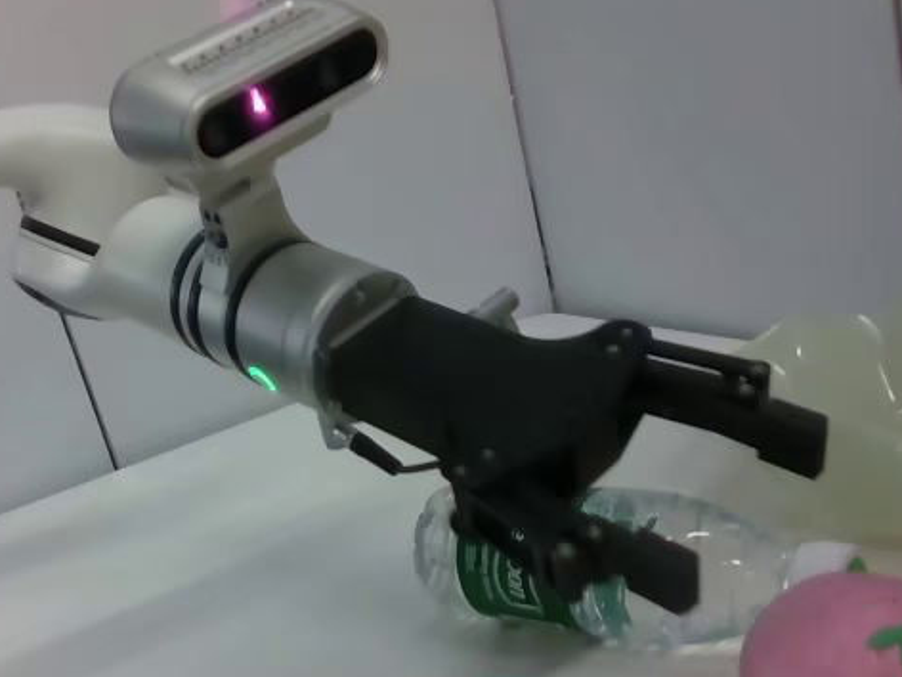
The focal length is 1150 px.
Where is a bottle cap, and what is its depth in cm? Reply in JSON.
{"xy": [818, 557], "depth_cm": 40.5}
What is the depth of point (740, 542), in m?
0.428
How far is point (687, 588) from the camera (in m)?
0.326
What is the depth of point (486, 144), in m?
0.967
